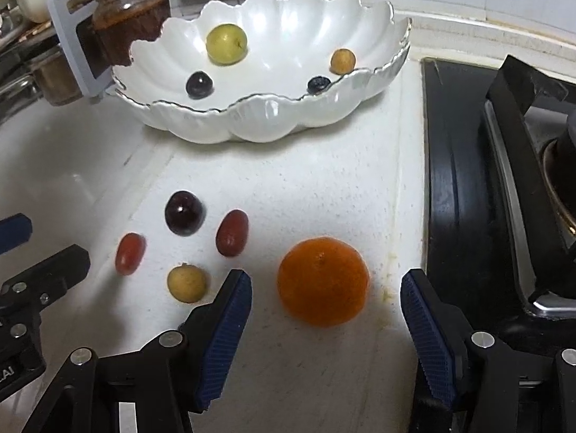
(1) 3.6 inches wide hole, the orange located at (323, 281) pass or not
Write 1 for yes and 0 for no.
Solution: 1
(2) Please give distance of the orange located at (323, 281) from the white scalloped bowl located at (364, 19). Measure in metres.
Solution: 0.30
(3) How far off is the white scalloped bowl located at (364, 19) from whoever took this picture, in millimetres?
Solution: 330
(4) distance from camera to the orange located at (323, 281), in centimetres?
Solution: 14
